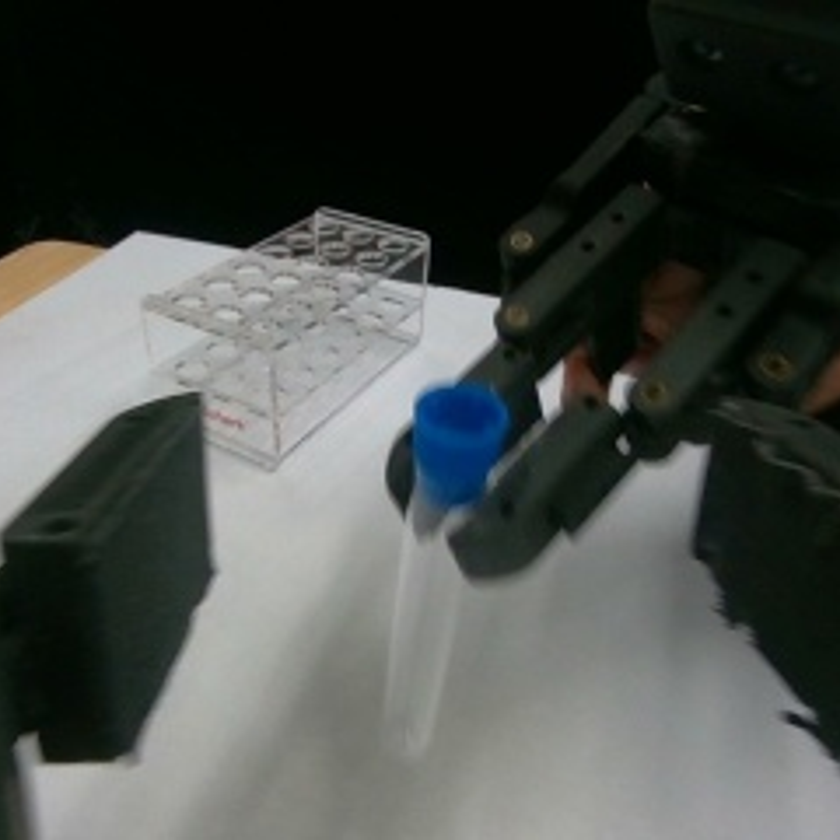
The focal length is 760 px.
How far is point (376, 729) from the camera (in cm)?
26.9
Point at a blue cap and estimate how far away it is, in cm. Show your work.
Pixel: (460, 432)
Edges: (462, 383), (462, 502)
Apparent span = 502 - 383 = 119 px
True span ≈ 2.2 cm
Depth = focal length × true span / apparent span = 760 × 2.2 / 119 = 14.1 cm
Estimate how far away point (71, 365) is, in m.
0.45
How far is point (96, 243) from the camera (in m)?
1.47
